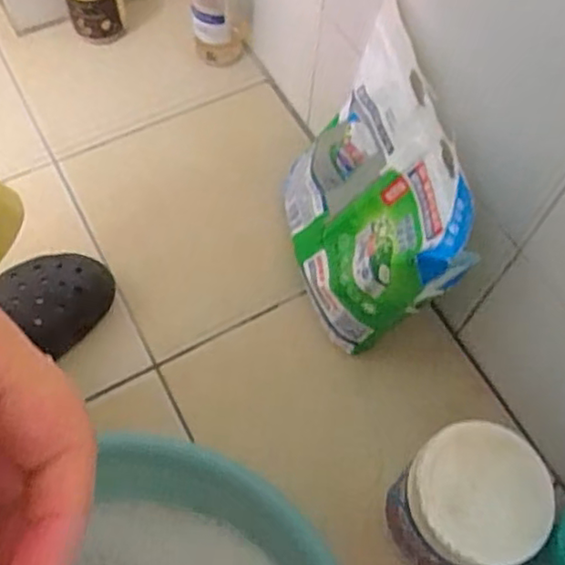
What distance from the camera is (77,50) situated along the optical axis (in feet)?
3.02

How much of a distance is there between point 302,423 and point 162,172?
14.90 inches

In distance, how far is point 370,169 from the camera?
618 millimetres

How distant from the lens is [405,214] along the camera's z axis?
22.54 inches

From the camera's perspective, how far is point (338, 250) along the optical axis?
653 millimetres

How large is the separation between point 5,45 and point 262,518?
0.77 meters

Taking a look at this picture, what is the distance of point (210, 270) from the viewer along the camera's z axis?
76.1 cm

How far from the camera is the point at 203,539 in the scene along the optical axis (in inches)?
21.42

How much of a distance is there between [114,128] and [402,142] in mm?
453

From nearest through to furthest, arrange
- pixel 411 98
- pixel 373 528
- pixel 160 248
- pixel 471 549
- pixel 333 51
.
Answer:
1. pixel 471 549
2. pixel 411 98
3. pixel 373 528
4. pixel 160 248
5. pixel 333 51

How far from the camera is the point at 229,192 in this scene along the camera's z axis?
813 millimetres

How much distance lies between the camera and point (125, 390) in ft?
2.24

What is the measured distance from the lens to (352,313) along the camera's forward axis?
63.4 cm

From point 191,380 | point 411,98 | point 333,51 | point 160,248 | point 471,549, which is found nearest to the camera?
point 471,549

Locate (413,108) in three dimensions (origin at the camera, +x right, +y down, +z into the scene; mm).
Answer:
(114, -151, 550)

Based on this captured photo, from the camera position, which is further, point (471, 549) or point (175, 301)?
point (175, 301)

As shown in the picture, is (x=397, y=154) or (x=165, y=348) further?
(x=165, y=348)

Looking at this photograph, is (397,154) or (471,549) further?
(397,154)

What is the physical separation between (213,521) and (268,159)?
45.7cm

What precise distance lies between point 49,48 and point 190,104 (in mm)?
239

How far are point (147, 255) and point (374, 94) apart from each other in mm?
348

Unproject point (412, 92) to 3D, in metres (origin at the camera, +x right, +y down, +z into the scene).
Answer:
(0.112, -0.164, 0.547)

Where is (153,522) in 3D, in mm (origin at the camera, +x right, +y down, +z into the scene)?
(-111, 207, 560)
